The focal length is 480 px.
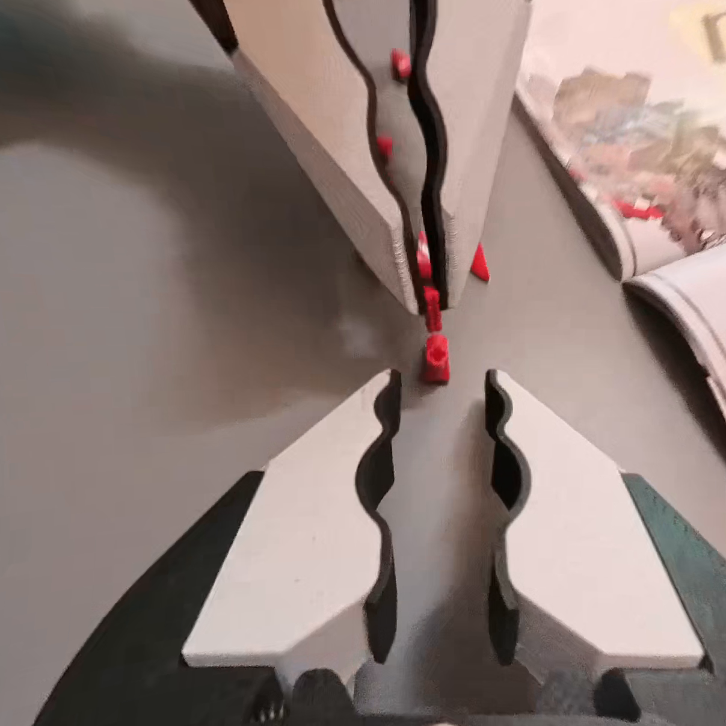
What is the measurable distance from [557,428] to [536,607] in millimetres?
47

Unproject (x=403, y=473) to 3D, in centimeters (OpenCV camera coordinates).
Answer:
(1.5, 3.7, 15.5)

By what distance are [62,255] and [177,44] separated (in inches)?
4.78

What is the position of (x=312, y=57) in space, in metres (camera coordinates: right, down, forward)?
(-0.008, -0.058, 0.106)

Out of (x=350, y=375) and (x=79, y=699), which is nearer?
(x=79, y=699)

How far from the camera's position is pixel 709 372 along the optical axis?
5.43 inches

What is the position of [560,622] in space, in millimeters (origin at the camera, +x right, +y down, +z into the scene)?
(27, 36, 59)

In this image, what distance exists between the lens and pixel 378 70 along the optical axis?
0.240 metres

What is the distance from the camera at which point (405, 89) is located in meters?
0.232

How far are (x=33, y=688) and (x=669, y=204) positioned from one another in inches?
10.16

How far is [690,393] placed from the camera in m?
0.148

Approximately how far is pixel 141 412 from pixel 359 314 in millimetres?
82

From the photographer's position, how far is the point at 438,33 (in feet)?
0.343

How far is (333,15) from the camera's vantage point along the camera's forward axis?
0.348ft

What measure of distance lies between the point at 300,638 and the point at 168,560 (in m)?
0.027

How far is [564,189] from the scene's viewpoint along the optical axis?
0.194 metres

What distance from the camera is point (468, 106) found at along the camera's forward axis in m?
0.108

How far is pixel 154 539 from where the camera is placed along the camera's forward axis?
160mm

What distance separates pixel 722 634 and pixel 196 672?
0.226ft
